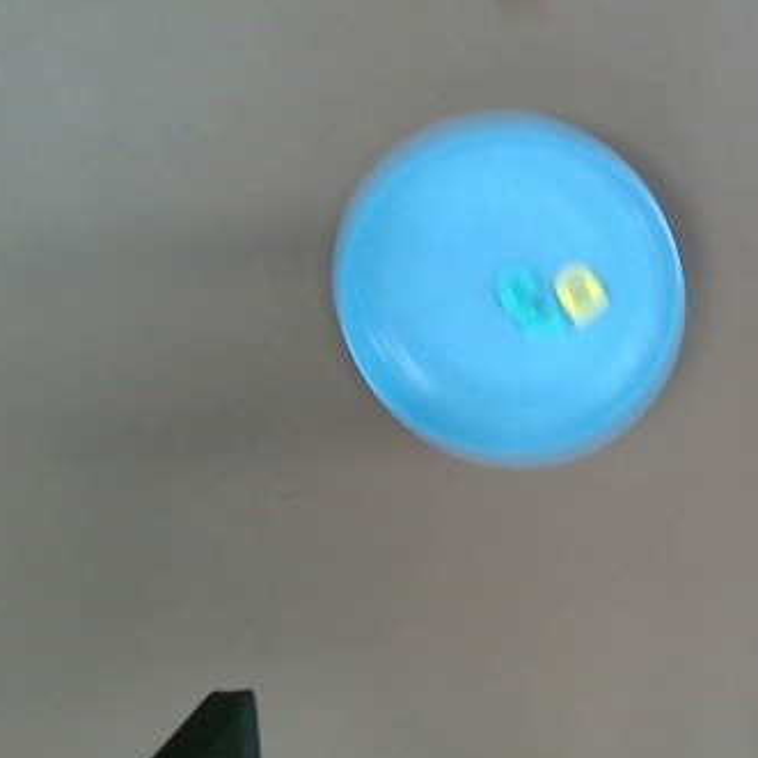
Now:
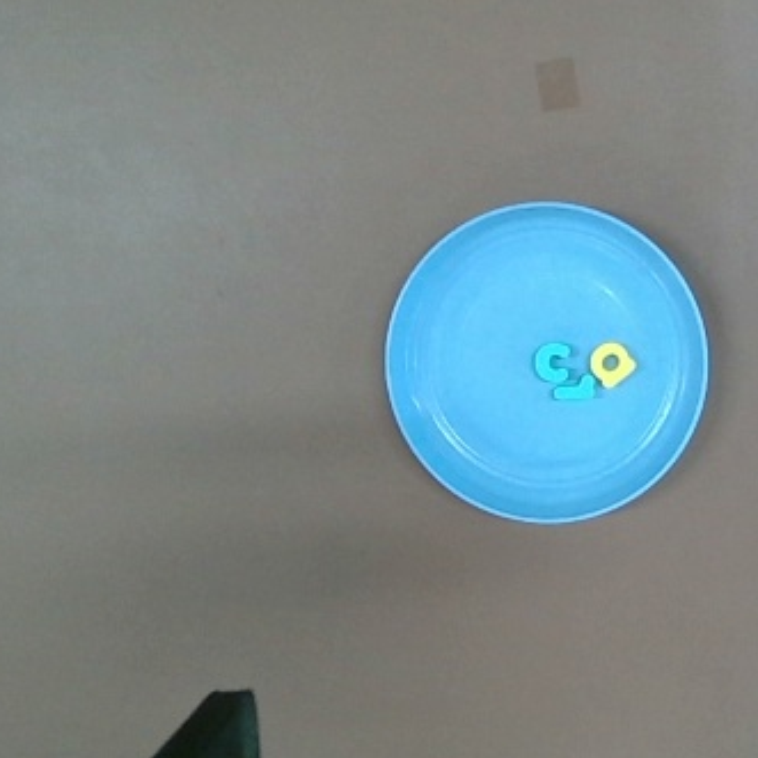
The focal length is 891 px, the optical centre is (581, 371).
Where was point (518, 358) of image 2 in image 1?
[479, 284]
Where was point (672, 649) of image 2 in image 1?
[646, 574]
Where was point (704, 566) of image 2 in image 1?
[678, 494]
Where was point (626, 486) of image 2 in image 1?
[597, 419]
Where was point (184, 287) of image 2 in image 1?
[109, 214]
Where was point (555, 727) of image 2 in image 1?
[530, 649]
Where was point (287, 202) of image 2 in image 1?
[215, 118]
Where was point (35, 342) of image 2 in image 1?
out of view
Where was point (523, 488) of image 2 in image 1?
[489, 423]
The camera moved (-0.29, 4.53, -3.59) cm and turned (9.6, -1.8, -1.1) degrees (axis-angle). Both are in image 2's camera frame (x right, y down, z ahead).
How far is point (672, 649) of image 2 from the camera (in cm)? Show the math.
Match in image 1: (646, 574)
Lens distortion: small
Corrected for the turn = (646, 574) rotated by (-9.6, 1.8, 1.1) degrees = (673, 741)
Disparity in y = 741 - 649 = 92 px
Pixels from centre = 741 - 371 = 370 px
Depth = (focal length * move down - pixels from centre * move ahead) / disparity = (891 * 4.53 - 370 * (-3.59)) / 92 = (4036.23 - (-1328.3)) / 92 = 5364.53 / 92 = 58.3 cm
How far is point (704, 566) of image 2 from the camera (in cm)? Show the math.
Match in image 1: (678, 494)
Lens distortion: small
Corrected for the turn = (678, 494) rotated by (-9.6, 1.8, 1.1) degrees = (707, 654)
Disparity in y = 654 - 566 = 88 px
Pixels from centre = 654 - 371 = 283 px
Depth = (focal length * move down - pixels from centre * move ahead) / disparity = (891 * 4.53 - 283 * (-3.59)) / 88 = (4036.23 - (-1015.97)) / 88 = 5052.2 / 88 = 57.4 cm
